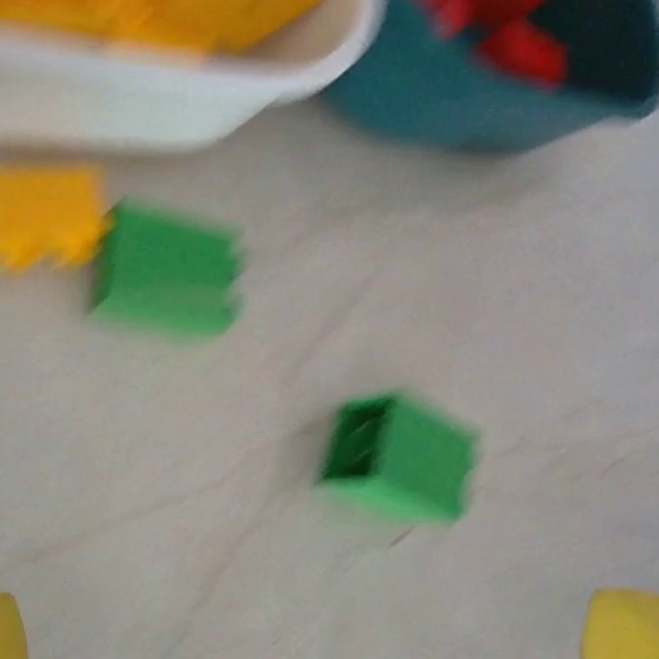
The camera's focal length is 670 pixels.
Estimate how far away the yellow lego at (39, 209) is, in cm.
18.0
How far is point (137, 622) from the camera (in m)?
0.189
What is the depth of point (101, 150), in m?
0.207
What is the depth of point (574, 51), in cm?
30.5
